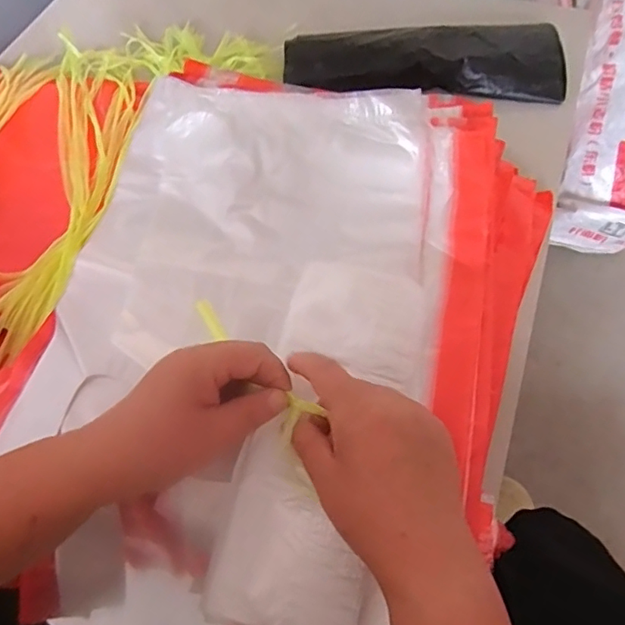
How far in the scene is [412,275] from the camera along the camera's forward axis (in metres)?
0.435

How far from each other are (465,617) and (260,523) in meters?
0.137

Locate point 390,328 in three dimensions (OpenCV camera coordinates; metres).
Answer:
(0.057, 0.012, 0.379)

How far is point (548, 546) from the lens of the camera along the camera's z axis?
1.348 ft

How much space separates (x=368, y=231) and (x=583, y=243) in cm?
71.7

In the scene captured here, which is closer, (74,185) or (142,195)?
(142,195)

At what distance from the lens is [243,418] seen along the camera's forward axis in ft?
1.050

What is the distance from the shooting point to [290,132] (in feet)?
1.467

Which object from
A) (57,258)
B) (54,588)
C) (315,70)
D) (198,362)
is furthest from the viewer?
(315,70)

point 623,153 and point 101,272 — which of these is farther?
point 623,153

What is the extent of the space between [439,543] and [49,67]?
73.1cm

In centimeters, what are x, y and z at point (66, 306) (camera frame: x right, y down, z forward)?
(-20.6, -0.5, 43.2)

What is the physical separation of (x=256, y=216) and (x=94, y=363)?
0.184 meters

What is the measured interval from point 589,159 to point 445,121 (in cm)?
62.8

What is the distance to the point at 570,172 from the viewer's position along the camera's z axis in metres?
0.943

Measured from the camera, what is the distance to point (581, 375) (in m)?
0.938

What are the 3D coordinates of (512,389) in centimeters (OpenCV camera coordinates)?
(18.1, 7.0, 46.8)

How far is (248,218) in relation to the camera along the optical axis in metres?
0.461

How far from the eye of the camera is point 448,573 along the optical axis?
263 millimetres

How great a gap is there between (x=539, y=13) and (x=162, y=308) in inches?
27.23

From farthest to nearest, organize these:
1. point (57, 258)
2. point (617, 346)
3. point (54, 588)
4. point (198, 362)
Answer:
point (617, 346)
point (57, 258)
point (54, 588)
point (198, 362)

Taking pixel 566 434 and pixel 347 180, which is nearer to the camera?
pixel 347 180

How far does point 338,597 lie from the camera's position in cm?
32.6
